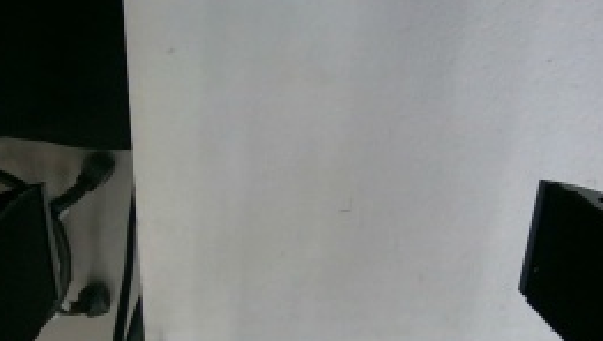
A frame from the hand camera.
The distance from the camera to pixel 199,238 is 239 mm.
The z-distance from the camera to pixel 56,123 is 330 mm.
Pixel 426,229 sits 250 mm from the camera.
The depth of pixel 406,148 is 238 mm.
